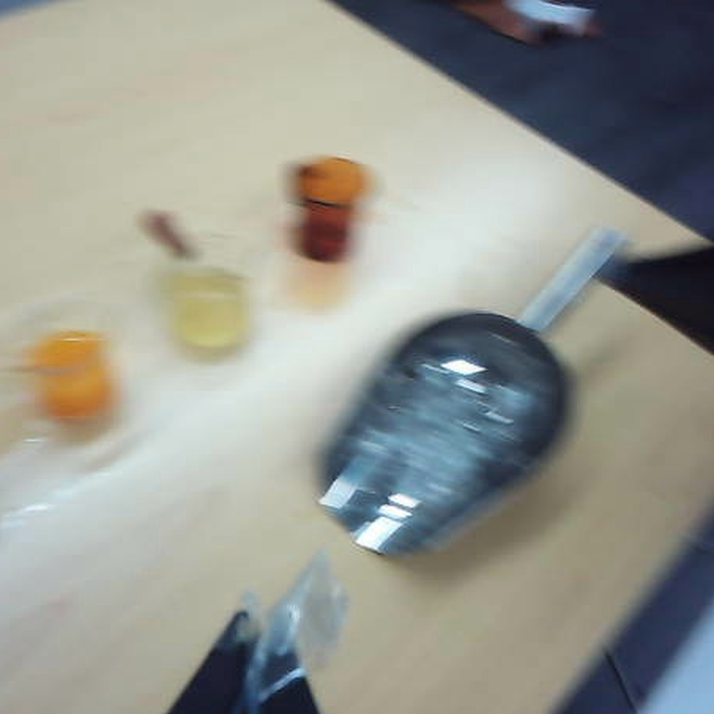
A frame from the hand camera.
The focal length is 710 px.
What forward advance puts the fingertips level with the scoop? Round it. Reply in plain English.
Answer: Around 0.31 m to go.
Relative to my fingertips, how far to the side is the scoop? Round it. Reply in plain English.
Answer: Something like 0.08 m to the right.
